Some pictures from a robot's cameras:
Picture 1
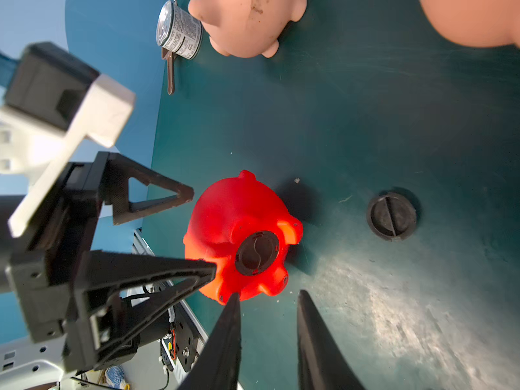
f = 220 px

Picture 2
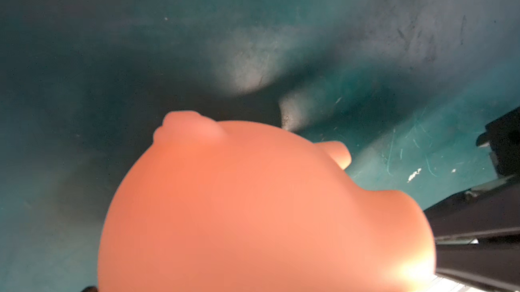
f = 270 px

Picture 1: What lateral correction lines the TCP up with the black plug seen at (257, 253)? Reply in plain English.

6 millimetres left, roughly.

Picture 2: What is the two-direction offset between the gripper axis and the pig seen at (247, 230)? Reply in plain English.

Translate 4 millimetres right and 27 millimetres up.

